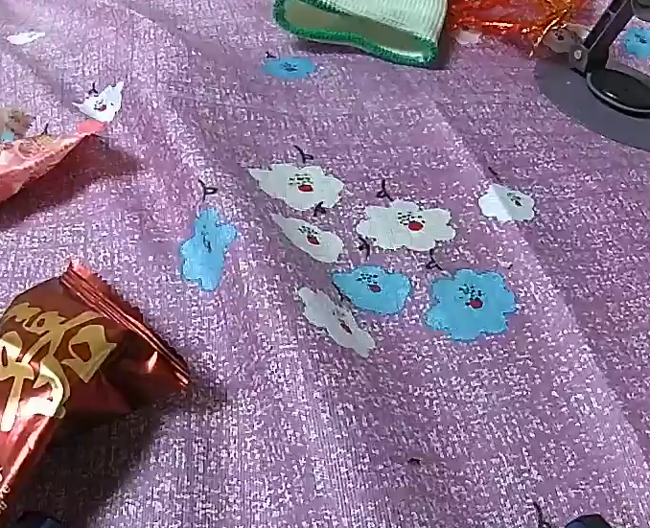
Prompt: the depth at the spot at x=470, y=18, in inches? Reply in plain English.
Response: That's 10.2 inches.

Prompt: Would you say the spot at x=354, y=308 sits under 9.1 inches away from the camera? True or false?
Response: true

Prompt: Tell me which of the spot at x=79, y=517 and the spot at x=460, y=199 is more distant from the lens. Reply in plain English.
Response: That would be the spot at x=460, y=199.

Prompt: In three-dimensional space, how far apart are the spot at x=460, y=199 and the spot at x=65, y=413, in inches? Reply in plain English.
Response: Straight line: 5.0 inches.

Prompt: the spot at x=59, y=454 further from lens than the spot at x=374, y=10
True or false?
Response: false

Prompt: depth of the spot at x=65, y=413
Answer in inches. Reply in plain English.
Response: Its depth is about 4.2 inches.

